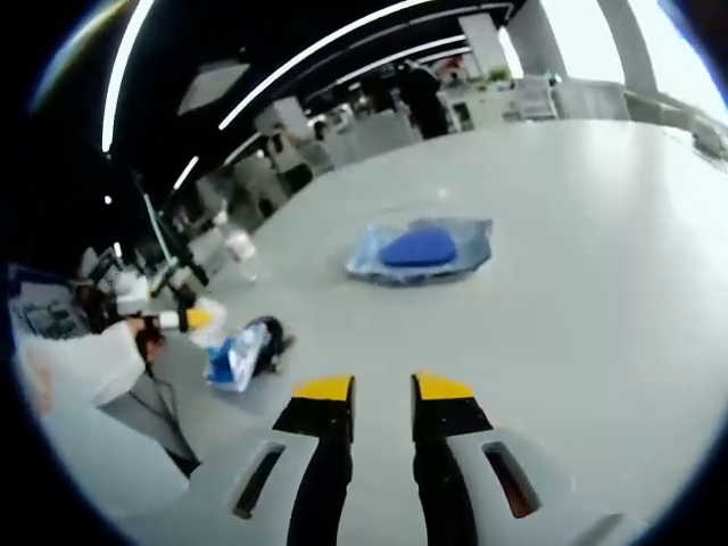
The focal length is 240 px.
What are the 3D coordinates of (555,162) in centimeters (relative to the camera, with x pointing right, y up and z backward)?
(40.1, 23.5, -39.3)

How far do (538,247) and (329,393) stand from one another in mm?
289

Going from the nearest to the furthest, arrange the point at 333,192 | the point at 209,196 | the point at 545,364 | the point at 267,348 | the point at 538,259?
the point at 545,364 → the point at 538,259 → the point at 267,348 → the point at 333,192 → the point at 209,196

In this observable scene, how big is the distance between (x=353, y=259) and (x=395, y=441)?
0.263 metres

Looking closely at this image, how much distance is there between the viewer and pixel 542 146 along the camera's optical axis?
1.566 ft

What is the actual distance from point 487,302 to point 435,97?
2.740 m

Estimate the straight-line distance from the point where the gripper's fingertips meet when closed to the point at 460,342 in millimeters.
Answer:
111

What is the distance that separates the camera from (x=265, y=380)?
0.878 feet

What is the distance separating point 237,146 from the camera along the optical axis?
147.47 inches

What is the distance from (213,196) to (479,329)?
513.0 cm

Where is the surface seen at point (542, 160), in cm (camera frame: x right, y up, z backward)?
(37.6, 24.1, -41.6)

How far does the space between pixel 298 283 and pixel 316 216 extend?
0.306 meters

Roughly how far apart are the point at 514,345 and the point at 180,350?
68.4 cm

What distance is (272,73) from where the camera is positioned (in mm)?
2892

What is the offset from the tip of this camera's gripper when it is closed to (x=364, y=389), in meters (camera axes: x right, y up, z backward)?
(-0.023, -0.065, -0.087)

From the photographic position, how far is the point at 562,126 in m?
0.554

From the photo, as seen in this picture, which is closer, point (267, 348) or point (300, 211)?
point (267, 348)

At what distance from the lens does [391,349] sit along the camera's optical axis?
24.0cm

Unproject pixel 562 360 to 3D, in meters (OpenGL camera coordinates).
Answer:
(0.159, -0.080, -0.149)

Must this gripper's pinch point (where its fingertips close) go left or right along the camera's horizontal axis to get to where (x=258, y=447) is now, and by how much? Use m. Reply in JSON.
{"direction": "left", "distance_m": 0.046}

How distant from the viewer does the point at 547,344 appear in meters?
0.168

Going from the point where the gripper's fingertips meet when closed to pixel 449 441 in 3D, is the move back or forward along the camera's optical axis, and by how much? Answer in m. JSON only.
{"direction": "back", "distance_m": 0.071}

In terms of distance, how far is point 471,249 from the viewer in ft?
0.932

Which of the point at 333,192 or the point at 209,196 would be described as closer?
the point at 333,192

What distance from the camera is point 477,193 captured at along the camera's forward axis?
41.0 cm

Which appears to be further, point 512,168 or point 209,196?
point 209,196

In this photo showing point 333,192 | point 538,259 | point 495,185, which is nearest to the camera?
point 538,259
